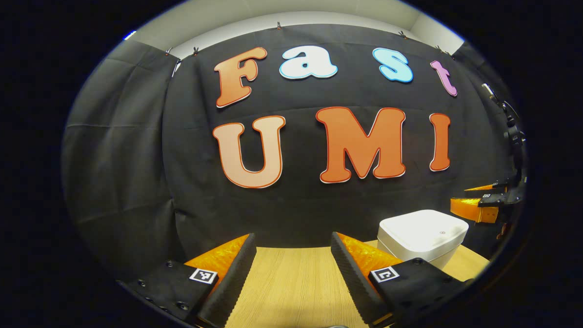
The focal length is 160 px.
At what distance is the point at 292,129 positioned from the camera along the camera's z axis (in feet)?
1.88

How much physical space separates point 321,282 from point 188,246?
0.63 metres

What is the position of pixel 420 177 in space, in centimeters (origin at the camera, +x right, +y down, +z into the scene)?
(54.9, 6.1, 49.5)

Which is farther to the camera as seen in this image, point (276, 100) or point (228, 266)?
point (276, 100)

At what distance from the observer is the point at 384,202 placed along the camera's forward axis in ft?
1.79

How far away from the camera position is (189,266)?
66 millimetres

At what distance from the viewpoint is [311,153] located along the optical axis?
0.57m

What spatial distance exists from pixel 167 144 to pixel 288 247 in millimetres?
780

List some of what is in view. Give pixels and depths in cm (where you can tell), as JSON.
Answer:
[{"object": "white desktop garbage bin", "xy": [423, 236]}, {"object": "wooden table", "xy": [294, 282], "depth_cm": 36.9}]

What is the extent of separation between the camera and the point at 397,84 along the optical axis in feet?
1.60

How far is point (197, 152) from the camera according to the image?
61.8 centimetres

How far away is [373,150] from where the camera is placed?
534mm

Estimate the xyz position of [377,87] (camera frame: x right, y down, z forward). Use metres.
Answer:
(0.366, -0.373, 0.518)

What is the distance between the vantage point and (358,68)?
0.52 metres

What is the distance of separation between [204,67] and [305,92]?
2.022 ft

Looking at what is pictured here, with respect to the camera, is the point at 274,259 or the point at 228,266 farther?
the point at 274,259

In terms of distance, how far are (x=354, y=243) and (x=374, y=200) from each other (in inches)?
20.80

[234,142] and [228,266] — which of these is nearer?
[228,266]
